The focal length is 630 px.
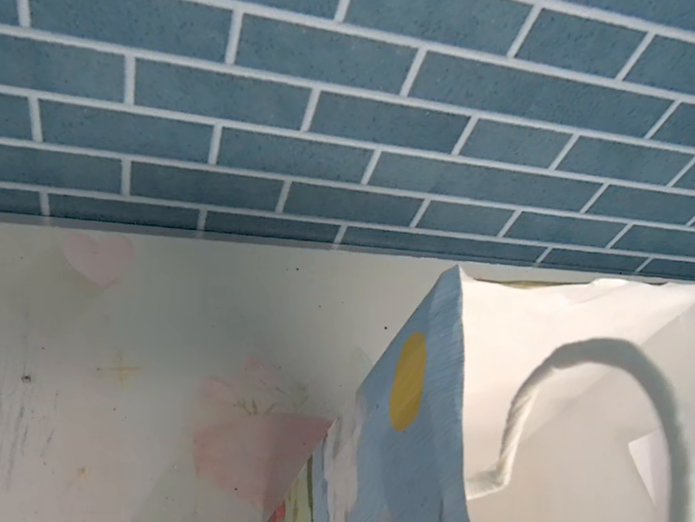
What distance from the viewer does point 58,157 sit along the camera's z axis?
18.57 inches

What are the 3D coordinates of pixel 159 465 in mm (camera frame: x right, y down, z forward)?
(-127, 130, 401)

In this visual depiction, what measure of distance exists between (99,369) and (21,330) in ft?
0.19

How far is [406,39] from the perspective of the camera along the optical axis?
44.9 cm

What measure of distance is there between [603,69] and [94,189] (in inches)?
15.16

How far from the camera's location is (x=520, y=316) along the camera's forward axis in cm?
20.3

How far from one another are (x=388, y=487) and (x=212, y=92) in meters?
0.33

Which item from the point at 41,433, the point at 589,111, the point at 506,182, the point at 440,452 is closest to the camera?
the point at 440,452

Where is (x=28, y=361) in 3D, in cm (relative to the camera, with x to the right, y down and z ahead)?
(-21.9, 6.6, 41.4)

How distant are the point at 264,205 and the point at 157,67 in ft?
0.46

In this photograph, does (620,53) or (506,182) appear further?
(506,182)

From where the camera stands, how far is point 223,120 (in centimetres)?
47.1

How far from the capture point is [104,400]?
416 mm

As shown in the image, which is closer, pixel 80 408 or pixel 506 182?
pixel 80 408

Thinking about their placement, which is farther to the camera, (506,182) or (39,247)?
(506,182)

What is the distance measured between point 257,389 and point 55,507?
0.16 meters

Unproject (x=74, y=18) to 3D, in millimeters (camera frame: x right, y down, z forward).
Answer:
(-166, -131, 402)

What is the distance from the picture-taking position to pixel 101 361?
0.43m

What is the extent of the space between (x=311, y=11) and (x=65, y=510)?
12.89 inches

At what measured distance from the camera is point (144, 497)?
38.7cm

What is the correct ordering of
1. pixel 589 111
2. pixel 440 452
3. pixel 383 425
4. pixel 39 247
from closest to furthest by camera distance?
pixel 440 452 → pixel 383 425 → pixel 39 247 → pixel 589 111

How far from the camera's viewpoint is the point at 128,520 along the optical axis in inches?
14.72

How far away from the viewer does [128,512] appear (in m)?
0.38
